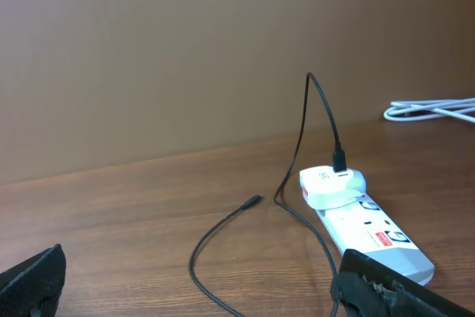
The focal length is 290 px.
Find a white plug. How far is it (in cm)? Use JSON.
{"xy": [332, 189], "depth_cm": 32.9}
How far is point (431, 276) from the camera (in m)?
0.255
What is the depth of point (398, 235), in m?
0.289
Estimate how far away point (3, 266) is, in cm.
41.9
